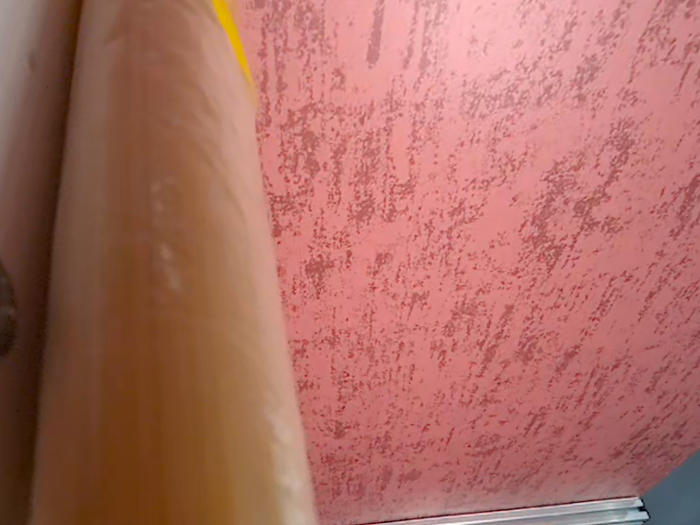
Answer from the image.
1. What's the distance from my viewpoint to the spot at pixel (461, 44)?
41.5 centimeters
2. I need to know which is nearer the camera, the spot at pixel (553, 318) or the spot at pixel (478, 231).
the spot at pixel (478, 231)
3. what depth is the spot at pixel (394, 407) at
72.3 centimeters
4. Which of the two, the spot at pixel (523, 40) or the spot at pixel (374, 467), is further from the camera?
the spot at pixel (374, 467)
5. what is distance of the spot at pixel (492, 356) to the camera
67.4 centimeters
